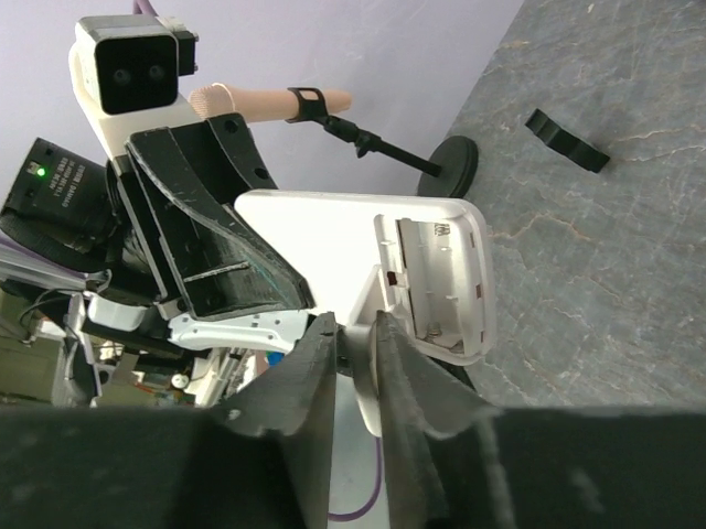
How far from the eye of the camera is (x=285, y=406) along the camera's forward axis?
0.250 feet

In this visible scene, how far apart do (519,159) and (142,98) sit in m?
0.411

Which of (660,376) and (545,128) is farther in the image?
(545,128)

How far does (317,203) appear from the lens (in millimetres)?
175

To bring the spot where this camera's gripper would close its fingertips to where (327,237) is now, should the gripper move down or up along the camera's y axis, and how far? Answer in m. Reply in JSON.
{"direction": "up", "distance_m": 0.028}

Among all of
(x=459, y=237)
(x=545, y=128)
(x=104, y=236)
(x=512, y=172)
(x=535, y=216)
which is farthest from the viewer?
(x=512, y=172)

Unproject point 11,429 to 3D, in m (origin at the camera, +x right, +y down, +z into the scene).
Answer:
(-0.024, 0.012, 0.034)

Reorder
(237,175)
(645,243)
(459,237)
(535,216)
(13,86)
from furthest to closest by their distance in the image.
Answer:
(13,86), (535,216), (645,243), (237,175), (459,237)

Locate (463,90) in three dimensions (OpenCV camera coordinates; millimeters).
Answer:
(171, -268, 729)

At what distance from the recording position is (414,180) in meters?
0.788

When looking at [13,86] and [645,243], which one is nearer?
[645,243]

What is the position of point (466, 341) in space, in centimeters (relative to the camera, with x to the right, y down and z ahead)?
(3.5, 2.3, 14.5)

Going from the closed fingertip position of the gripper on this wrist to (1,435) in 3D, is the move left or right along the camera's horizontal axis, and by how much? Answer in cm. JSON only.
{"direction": "left", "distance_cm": 2.6}

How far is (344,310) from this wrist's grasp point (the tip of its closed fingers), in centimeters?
3.6

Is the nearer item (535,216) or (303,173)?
(535,216)

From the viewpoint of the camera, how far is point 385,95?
2.343ft

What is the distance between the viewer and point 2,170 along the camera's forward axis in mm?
678

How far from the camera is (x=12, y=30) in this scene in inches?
23.38

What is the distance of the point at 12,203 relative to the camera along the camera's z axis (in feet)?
0.895

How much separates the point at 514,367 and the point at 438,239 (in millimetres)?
341

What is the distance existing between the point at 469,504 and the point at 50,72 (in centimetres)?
76.3

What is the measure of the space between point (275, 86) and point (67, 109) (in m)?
0.283

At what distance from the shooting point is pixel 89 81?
0.787ft

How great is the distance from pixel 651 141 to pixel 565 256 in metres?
0.116

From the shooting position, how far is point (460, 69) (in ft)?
2.333

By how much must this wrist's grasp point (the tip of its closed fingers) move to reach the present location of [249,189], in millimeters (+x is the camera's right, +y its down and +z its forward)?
(-54, -57, 98)

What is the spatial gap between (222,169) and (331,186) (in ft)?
1.722
